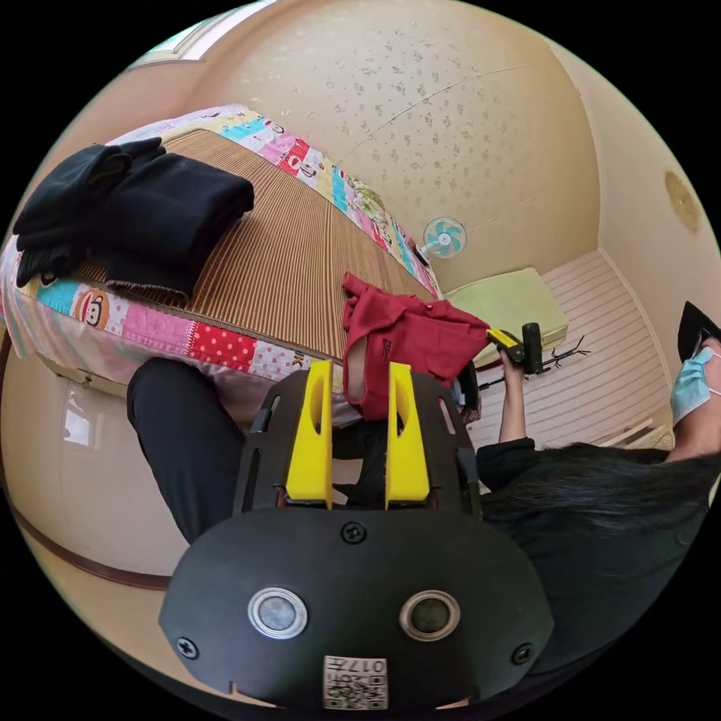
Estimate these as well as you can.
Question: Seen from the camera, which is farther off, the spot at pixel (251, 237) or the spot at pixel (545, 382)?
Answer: spot at pixel (545, 382)

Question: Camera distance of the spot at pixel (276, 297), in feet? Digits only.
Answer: 1.4

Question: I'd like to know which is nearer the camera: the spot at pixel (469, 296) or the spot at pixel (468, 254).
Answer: spot at pixel (468, 254)

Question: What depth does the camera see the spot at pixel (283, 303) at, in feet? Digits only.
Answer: 1.4

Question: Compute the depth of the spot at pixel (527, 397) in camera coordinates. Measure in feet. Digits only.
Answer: 7.0

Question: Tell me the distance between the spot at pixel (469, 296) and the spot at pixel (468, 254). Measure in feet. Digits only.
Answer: 1.8

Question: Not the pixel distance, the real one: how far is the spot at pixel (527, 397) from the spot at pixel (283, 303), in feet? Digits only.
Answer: 9.3

